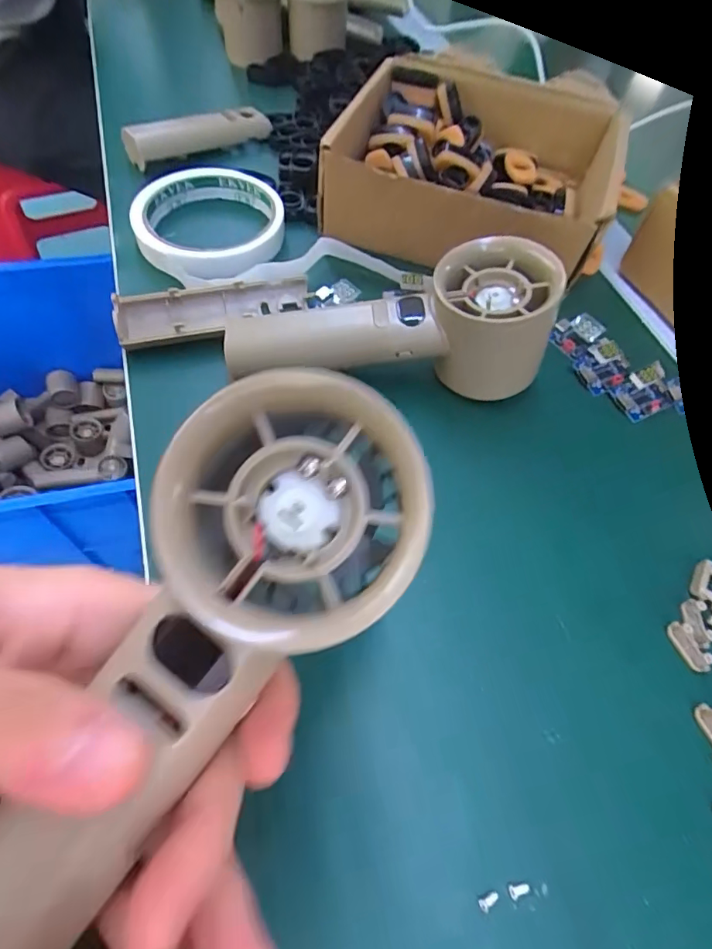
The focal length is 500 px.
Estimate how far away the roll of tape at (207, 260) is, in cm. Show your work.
Endpoints: (130, 224), (285, 224)
Physical size ≈ 9.6 cm
Apparent size = 285 - 130 = 155 px
Distance = focal length × physical size / apparent size = 500 × 9.6 / 155 = 31.0 cm
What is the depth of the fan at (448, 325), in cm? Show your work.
Endpoints: (227, 323), (544, 350)
Physical size ≈ 15.5 cm
Apparent size = √((544 - 227)² + (350 - 323)²) = 318 px
Distance = focal length × physical size / apparent size = 500 × 15.5 / 318 = 24.4 cm
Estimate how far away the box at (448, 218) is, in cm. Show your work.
Endpoints: (319, 145), (618, 198)
Physical size ≈ 19.9 cm
Apparent size = √((618 - 319)² + (198 - 145)²) = 304 px
Distance = focal length × physical size / apparent size = 500 × 19.9 / 304 = 32.7 cm
